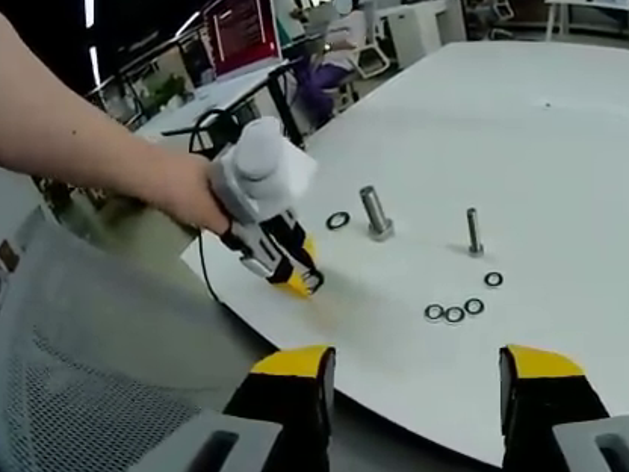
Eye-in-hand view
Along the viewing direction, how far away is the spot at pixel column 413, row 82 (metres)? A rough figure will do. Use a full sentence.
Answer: The spot at pixel column 413, row 82 sits 0.77 metres from the camera.
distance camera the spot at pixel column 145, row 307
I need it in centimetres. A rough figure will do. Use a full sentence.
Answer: The distance from the camera to the spot at pixel column 145, row 307 is 52 centimetres.
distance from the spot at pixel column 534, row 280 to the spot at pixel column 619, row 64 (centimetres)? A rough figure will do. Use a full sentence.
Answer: From the spot at pixel column 534, row 280 to the spot at pixel column 619, row 64 it is 80 centimetres.
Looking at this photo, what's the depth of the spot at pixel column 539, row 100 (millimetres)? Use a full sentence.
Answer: From the lens, the spot at pixel column 539, row 100 is about 470 millimetres away.
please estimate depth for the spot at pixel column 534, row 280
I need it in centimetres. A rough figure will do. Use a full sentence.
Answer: In camera coordinates, the spot at pixel column 534, row 280 has a depth of 25 centimetres.
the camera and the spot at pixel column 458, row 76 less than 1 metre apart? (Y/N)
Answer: Y
